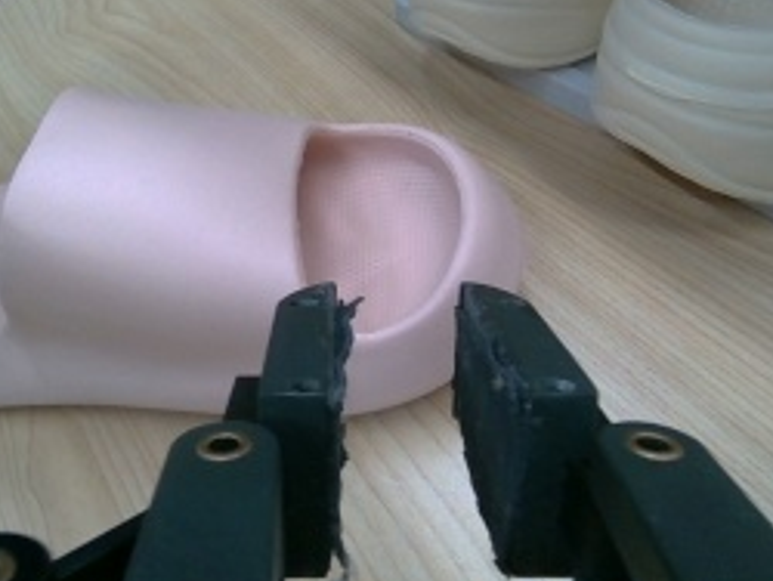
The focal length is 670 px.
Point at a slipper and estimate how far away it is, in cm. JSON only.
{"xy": [85, 288], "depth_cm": 17.9}
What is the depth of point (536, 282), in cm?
21.2
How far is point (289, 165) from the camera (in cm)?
18.3
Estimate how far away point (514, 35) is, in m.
0.234
